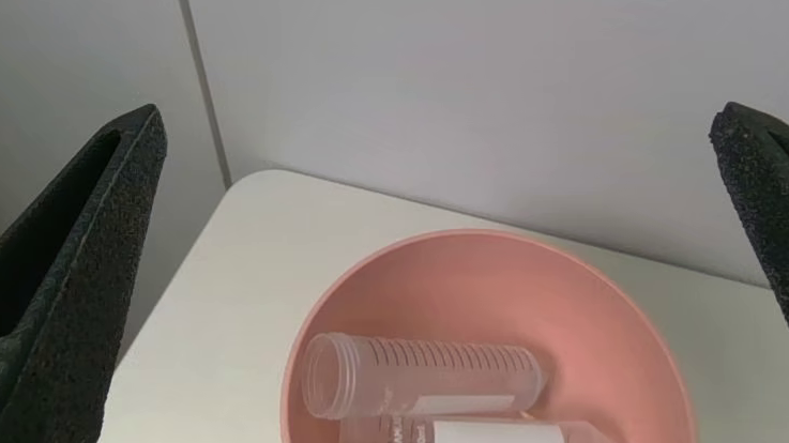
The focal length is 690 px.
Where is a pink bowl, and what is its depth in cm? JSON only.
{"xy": [465, 284], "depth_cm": 31.5}
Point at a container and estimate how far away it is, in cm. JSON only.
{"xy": [369, 375], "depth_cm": 27.9}
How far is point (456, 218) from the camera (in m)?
0.408
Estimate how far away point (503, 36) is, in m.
0.308
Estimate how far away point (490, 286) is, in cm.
31.4
